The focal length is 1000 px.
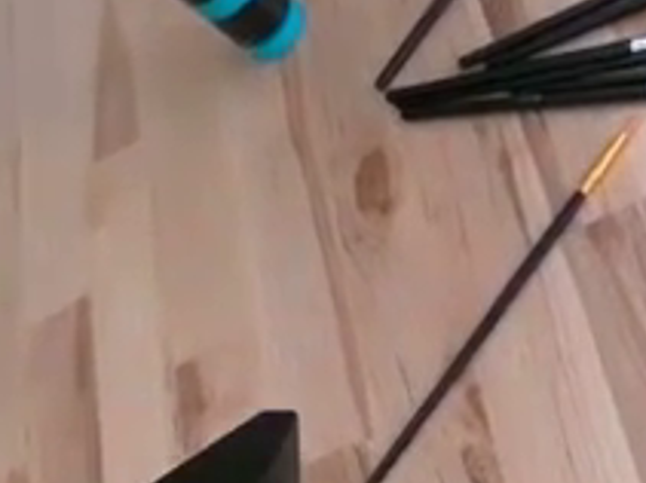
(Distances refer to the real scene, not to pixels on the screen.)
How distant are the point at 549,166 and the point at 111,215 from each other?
22.6cm

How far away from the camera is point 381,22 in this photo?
1.418 ft

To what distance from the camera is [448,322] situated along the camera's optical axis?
1.181ft

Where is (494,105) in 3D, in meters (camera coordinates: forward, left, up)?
(0.377, -0.067, 0.052)

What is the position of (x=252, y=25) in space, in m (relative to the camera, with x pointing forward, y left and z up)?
(0.441, 0.029, 0.094)

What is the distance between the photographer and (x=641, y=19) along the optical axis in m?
0.36

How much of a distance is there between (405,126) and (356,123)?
25mm

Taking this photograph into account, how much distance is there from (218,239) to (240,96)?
0.07 metres

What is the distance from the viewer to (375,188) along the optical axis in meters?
0.40

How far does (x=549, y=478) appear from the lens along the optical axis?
1.039ft

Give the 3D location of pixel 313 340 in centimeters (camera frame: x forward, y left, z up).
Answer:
(39.3, 0.2, -3.9)

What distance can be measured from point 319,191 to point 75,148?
0.17 m

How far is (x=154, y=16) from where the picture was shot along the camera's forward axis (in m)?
0.53

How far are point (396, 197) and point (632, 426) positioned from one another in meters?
0.13

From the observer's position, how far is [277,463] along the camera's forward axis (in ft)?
0.30

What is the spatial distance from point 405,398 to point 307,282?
7.1 cm

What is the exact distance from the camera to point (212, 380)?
0.41m

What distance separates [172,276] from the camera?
1.480 feet
